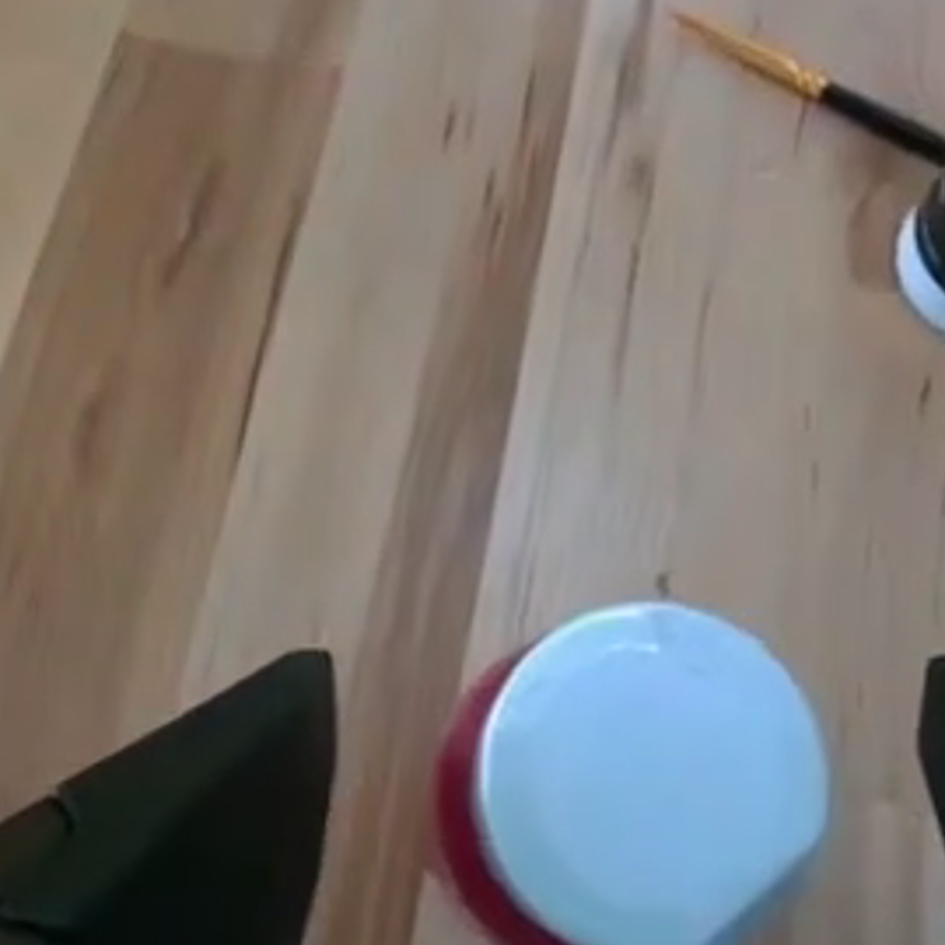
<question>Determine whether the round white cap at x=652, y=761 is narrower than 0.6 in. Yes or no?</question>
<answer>No</answer>
